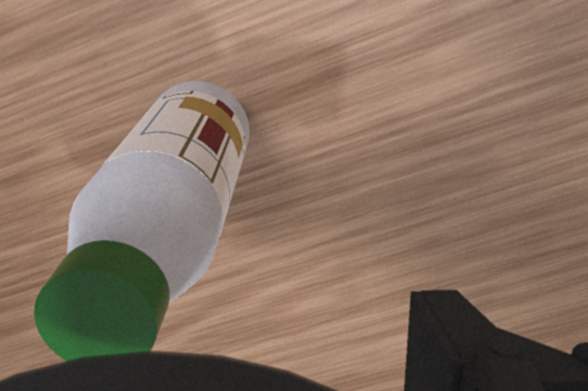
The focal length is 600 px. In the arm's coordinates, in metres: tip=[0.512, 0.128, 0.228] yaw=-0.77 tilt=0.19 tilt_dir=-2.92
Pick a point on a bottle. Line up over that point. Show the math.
Bottle: pixel (145, 225)
Spot straight below the gripper: (273, 85)
Offset right in the image ≈ -0.026 m
Offset up in the image ≈ -0.007 m
Image right, in the arm's axes = (cos(yaw), sin(yaw)) = (cos(-0.77), sin(-0.77)) = (0.718, -0.696)
Image up, in the arm's axes = (-sin(yaw), cos(yaw)) = (0.696, 0.718)
Move = offset right * image right + offset up * image up = -0.026 * (0.718, -0.696) + (-0.007) * (0.696, 0.718) = (-0.024, 0.013) m
New position = tip + move = (0.512, 0.128) + (-0.024, 0.013) = (0.488, 0.141) m
Length of the move = sqrt((-0.024)^2 + 0.013^2) = 0.027 m
Lined up before moving (within 0.02 m)? 0.027 >= 0.02, so no
